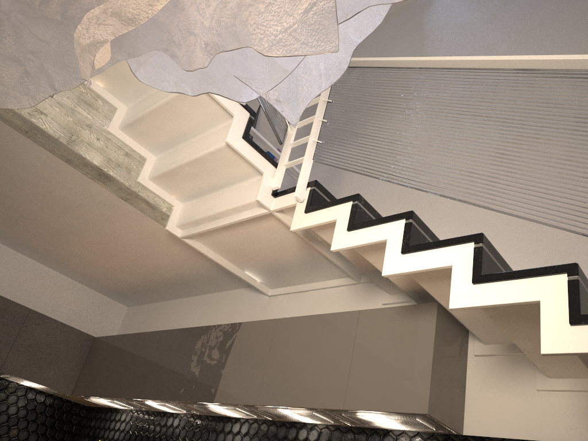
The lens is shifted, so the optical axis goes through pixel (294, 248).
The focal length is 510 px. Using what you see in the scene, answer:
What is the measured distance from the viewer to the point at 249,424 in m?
3.28

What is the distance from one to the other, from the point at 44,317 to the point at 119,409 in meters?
1.00

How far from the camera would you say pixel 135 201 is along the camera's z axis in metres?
3.21

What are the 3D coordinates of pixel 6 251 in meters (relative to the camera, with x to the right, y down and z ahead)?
(-2.51, 0.02, 4.43)

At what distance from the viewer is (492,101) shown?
6.58ft

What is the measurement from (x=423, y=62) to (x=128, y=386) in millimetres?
2984

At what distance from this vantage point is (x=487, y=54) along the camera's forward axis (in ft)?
11.8

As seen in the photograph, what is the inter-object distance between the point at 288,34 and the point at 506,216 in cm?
257

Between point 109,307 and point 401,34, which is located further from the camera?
point 109,307

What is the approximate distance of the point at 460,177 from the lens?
6.30 ft

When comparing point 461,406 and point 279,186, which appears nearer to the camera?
point 461,406

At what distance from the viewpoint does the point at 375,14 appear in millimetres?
715

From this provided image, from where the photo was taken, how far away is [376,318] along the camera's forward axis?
8.53 feet

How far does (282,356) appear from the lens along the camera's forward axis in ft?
9.53

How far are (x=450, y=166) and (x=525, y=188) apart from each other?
34cm

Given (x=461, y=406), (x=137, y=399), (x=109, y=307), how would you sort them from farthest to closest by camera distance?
(x=109, y=307) → (x=137, y=399) → (x=461, y=406)

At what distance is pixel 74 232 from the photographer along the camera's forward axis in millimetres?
3855

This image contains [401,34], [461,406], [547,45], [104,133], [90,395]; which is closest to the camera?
[461,406]

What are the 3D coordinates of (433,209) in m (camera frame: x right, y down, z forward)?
(0.88, -0.25, 3.20)

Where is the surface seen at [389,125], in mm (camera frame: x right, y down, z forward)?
(442, -569, 2353)

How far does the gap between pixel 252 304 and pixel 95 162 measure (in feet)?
5.19

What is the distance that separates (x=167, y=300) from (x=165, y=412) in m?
1.16
